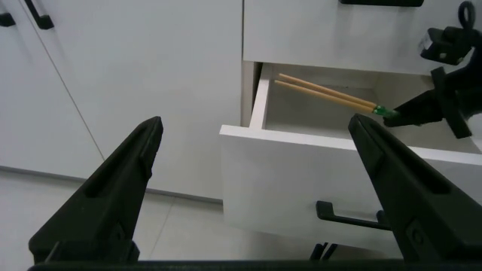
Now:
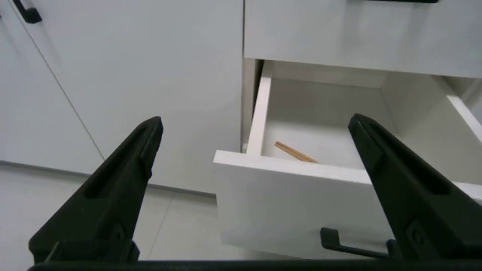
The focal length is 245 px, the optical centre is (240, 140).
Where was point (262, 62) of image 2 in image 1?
[260, 65]
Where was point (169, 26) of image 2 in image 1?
[172, 31]
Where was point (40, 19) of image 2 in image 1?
[52, 26]
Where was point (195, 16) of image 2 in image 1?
[197, 21]
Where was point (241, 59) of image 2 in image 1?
[240, 61]
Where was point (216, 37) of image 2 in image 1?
[217, 40]
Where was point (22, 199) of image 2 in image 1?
[23, 206]
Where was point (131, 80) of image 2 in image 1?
[135, 83]
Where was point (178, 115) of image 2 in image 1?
[180, 117]
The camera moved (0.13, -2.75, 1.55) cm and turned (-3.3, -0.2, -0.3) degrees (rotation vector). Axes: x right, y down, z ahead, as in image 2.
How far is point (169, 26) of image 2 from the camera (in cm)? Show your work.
Same point in image 1: (172, 31)
Lens distortion: small
Without the rotation = (172, 31) rotated by (3.3, 0.2, 0.3) degrees = (172, 13)
Disparity in y = 13 - 26 = -13 px
Pixels from centre = 13 - 140 = -127 px
Depth = (focal length * move down - pixels from centre * move ahead) / disparity = (245 * (-2.75) - (-127) * 1.55) / (-13) = (-673.75 - (-196.85)) / (-13) = -476.9 / (-13) = 36.7 cm
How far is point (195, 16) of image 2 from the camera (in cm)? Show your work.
Same point in image 1: (197, 21)
Lens distortion: small
Without the rotation = (197, 21) rotated by (3.3, 0.2, 0.3) degrees = (197, 3)
Disparity in y = 3 - 16 = -13 px
Pixels from centre = 3 - 140 = -137 px
Depth = (focal length * move down - pixels from centre * move ahead) / disparity = (245 * (-2.75) - (-137) * 1.55) / (-13) = (-673.75 - (-212.35)) / (-13) = -461.4 / (-13) = 35.5 cm
